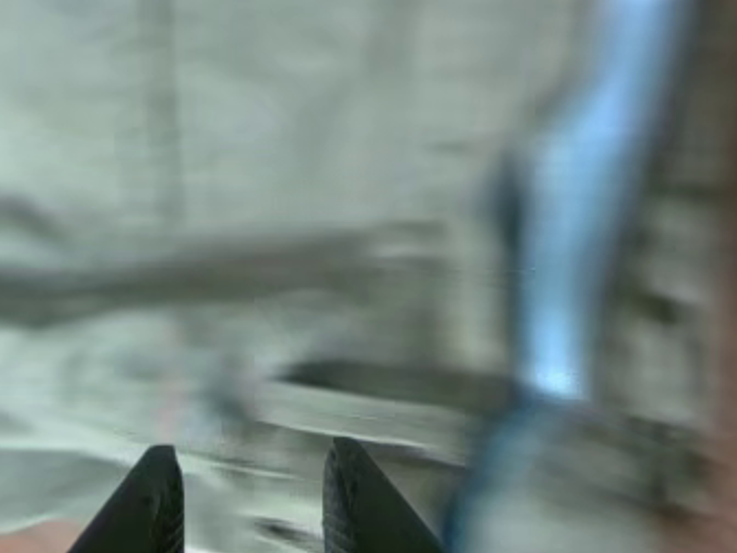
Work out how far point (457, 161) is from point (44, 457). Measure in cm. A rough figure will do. 18
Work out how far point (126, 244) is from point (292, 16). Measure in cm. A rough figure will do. 9
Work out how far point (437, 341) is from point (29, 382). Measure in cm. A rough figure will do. 15
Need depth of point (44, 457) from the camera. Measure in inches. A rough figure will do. 10
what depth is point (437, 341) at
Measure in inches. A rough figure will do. 8
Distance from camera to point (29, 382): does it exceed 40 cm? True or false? False.
